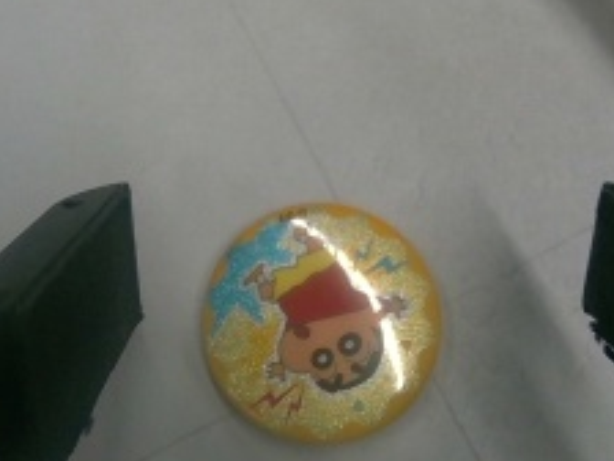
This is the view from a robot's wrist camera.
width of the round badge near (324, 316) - 4 cm
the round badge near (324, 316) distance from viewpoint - 11 cm
